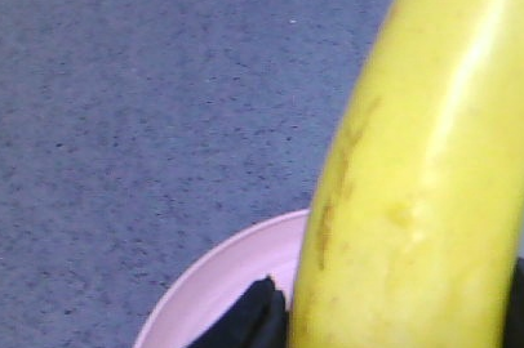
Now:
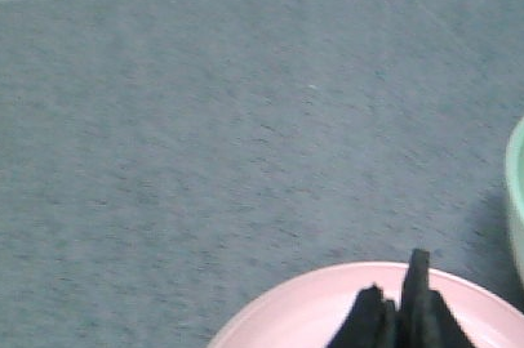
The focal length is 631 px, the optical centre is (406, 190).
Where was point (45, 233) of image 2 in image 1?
[1, 175]
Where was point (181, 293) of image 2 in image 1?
[140, 238]
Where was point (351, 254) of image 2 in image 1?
hidden
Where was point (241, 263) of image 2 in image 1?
[206, 208]
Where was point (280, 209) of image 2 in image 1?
[249, 151]
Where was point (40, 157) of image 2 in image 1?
out of view
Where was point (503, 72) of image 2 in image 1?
hidden
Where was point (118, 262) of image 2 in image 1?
[75, 205]
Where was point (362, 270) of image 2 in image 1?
hidden
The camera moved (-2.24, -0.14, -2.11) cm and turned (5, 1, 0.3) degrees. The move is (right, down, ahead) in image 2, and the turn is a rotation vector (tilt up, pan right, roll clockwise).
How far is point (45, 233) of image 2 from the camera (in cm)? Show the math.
In image 1: (1, 175)
Lens distortion: small
With the camera's turn undone = (1, 175) rotated by (-5, -1, -0.3) degrees = (-15, 232)
Parallax in x = -15 - 45 = -60 px
Pixels from centre = -15 - 406 = -421 px
Depth = (focal length · move right - pixels from centre · move ahead) / parallax = (631 · (-2.24) - (-421) · (-2.11)) / (-60) = (-1413.44 - 888.31) / (-60) = -2301.75 / (-60) = 38.4 cm
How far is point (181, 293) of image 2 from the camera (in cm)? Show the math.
In image 1: (140, 238)
Lens distortion: small
With the camera's turn undone = (140, 238) rotated by (-5, -1, -0.3) degrees = (124, 296)
Parallax in x = 124 - 181 = -57 px
Pixels from centre = 124 - 406 = -282 px
Depth = (focal length · move right - pixels from centre · move ahead) / parallax = (631 · (-2.24) - (-282) · (-2.11)) / (-57) = (-1413.44 - 595.02) / (-57) = -2008.46 / (-57) = 35.2 cm
